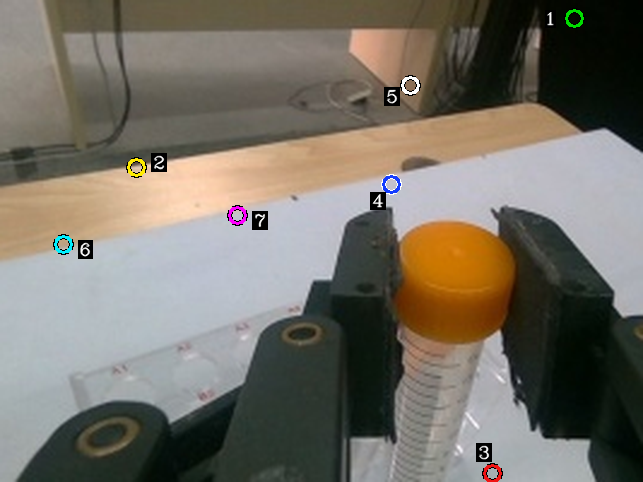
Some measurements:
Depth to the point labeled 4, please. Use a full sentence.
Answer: Measured from the camera, the point labeled 4 is 17.1 in away.
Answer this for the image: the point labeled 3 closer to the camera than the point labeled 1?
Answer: Yes
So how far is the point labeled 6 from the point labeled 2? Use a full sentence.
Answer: The vector from the point labeled 6 to the point labeled 2 has a length of 3.8 in.
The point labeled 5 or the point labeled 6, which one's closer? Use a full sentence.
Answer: Of the point labeled 6 and the point labeled 5, nearest the camera position is the point labeled 6.
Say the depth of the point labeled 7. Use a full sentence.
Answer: In camera coordinates, the point labeled 7 has a depth of 15.1 in.
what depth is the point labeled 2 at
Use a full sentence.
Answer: From where the picture was taken, the point labeled 2 is about 17.4 in away.
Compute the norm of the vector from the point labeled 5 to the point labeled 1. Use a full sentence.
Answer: The point labeled 5 and the point labeled 1 sit about 28.9 in from each other.
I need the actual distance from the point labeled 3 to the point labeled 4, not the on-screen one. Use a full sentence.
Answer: The distance separating the point labeled 3 and the point labeled 4 is roughly 9.6 in.
